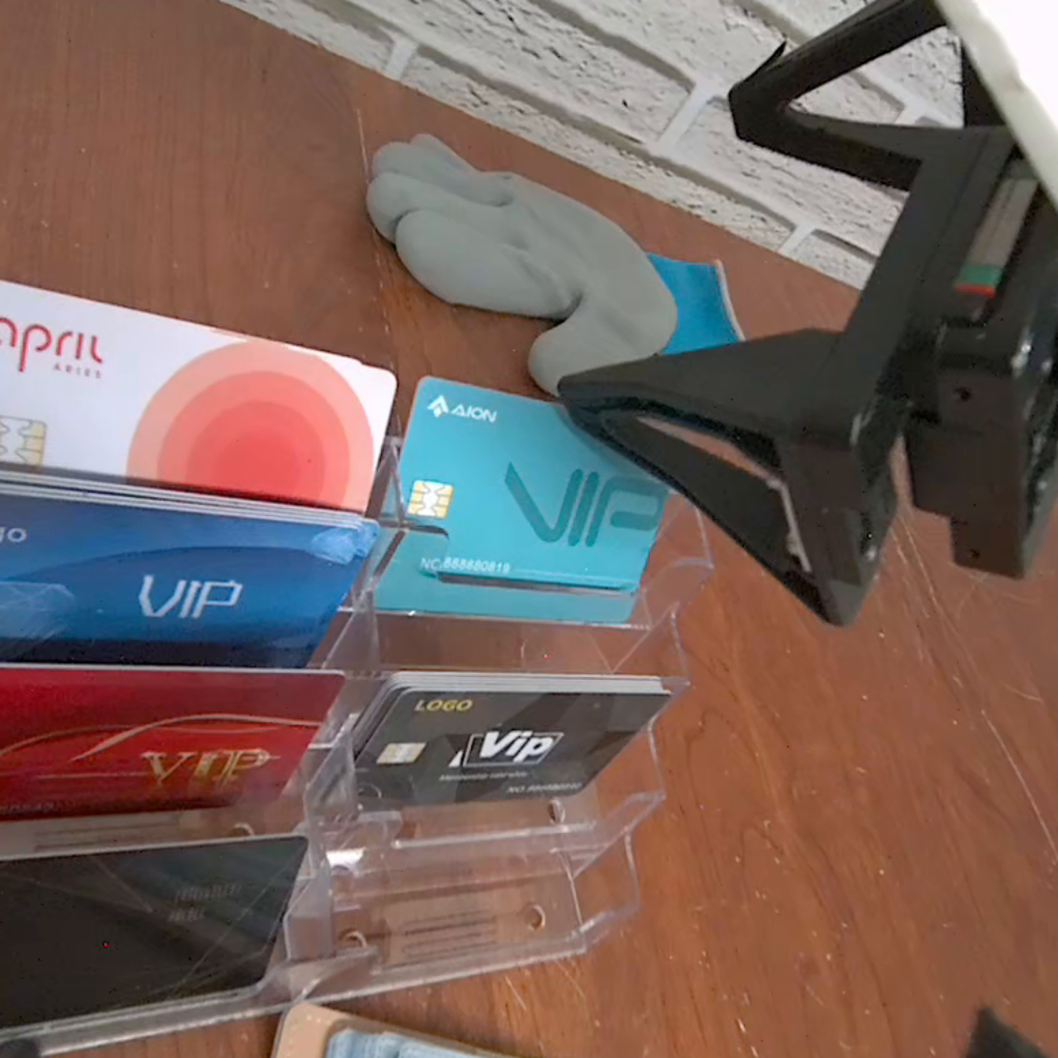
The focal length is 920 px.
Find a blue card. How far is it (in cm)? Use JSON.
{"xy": [55, 575], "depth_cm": 18.1}
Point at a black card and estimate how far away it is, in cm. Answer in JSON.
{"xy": [27, 939], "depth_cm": 19.1}
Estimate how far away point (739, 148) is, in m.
0.582
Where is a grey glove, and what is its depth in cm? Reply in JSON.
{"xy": [500, 246], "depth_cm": 42.6}
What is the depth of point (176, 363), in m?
0.187
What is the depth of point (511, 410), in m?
0.230
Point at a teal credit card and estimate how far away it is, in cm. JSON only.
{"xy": [527, 507], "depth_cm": 24.3}
